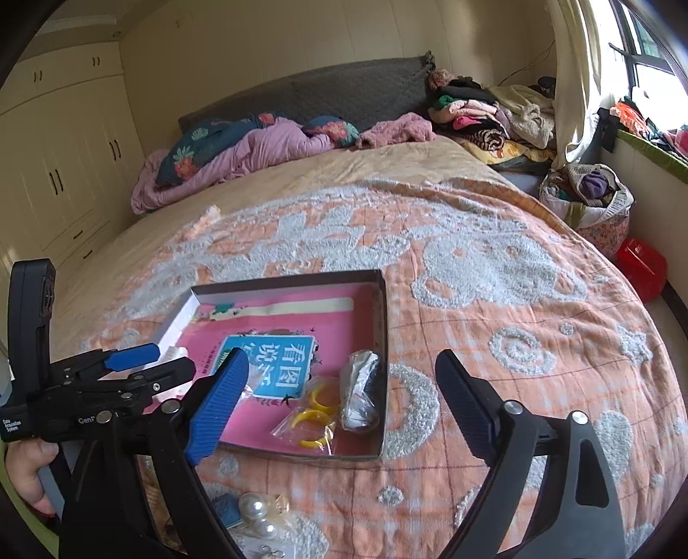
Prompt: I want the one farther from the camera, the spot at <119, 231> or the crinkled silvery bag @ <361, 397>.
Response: It would be the spot at <119, 231>.

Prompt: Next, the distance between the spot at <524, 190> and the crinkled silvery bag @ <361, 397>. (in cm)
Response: roughly 155.7 centimetres

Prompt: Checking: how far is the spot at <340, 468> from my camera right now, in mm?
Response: About 179 millimetres.

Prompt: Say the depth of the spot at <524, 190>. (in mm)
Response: That's 1185 millimetres.

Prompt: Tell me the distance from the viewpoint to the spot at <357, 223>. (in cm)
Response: The spot at <357, 223> sits about 53.4 centimetres away.

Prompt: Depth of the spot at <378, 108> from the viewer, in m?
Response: It's about 1.593 metres away.

